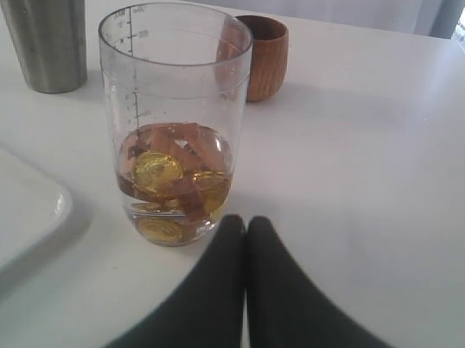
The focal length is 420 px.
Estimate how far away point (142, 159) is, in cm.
25.0
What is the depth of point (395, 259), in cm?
32.4
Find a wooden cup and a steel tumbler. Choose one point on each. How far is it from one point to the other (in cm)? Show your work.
Wooden cup: pixel (264, 55), depth ≈ 42.9 cm
Steel tumbler: pixel (42, 22), depth ≈ 40.1 cm
Offset in the image plane ≈ 20.9 cm
Depth offset = 42.9 - 40.1 = 2.8 cm
Total distance = √(offset in the image plane² + depth offset²) = √(20.9² + 2.8²) = 21.1 cm
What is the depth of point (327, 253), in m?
0.322
